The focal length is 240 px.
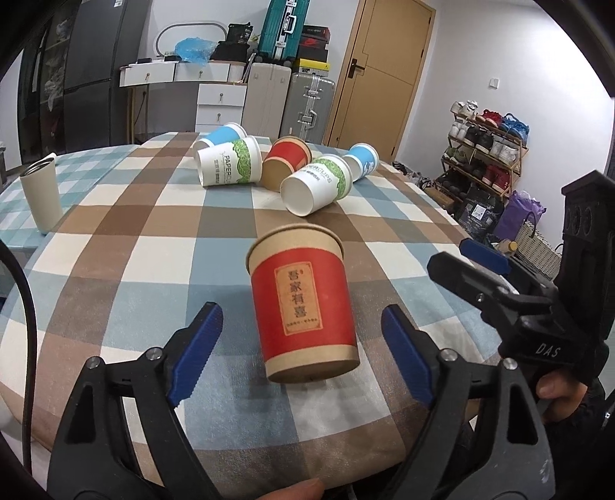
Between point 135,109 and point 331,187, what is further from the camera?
point 135,109

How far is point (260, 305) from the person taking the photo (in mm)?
128

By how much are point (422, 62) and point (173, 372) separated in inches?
129.22

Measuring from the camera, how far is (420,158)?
234.2cm

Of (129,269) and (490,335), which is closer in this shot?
(129,269)

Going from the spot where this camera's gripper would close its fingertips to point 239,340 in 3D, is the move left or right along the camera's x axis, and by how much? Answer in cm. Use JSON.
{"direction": "left", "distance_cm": 4.4}

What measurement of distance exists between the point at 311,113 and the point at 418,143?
149.5cm

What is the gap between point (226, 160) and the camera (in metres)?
0.295

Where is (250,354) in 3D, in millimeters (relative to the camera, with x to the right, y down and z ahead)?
(-36, 76, 147)

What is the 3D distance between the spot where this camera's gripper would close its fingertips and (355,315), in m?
0.083

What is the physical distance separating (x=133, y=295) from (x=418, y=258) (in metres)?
0.323

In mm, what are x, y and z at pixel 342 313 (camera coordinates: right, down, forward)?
(21, 37, 121)

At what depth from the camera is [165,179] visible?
1.038 ft

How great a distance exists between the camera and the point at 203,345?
0.087m

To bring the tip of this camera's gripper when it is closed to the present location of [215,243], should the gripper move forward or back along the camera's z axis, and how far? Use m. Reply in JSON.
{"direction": "forward", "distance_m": 0.098}

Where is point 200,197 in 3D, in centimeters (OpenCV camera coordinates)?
(-13.5, -6.2, 29.2)

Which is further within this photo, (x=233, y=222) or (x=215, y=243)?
(x=233, y=222)

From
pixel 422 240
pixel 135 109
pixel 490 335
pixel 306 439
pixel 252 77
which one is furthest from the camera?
pixel 135 109

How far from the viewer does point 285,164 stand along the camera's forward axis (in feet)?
1.033

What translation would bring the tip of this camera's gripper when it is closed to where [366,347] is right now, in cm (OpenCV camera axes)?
(5.1, 4.7, 3.9)

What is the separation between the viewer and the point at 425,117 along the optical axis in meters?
2.201

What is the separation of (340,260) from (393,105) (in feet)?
9.313

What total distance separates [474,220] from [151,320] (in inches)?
67.71

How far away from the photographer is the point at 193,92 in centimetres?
158.9

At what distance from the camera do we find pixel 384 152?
8.554 feet

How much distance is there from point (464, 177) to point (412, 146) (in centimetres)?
103.4

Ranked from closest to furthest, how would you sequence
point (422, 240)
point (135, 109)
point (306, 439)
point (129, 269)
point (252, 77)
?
point (306, 439)
point (129, 269)
point (422, 240)
point (252, 77)
point (135, 109)
